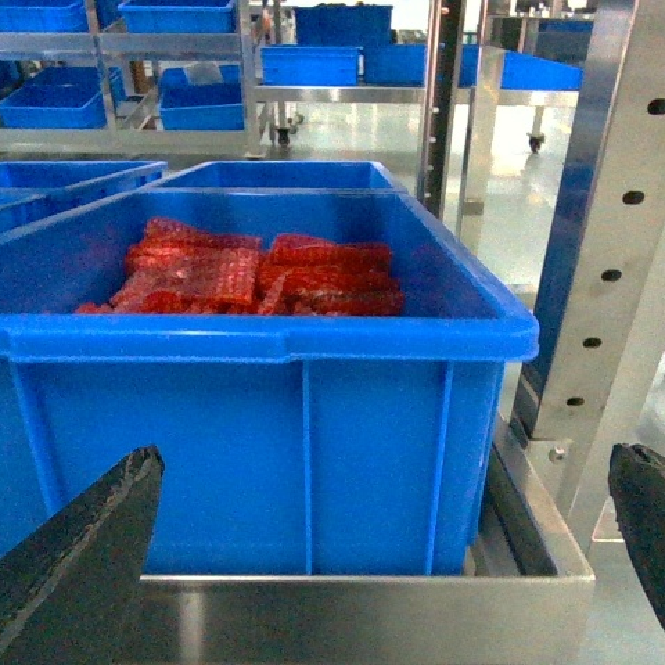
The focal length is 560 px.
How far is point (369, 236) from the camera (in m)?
0.700
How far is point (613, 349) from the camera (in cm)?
37.4
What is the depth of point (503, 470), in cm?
40.1
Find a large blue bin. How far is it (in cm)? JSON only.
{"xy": [214, 173], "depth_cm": 108.6}
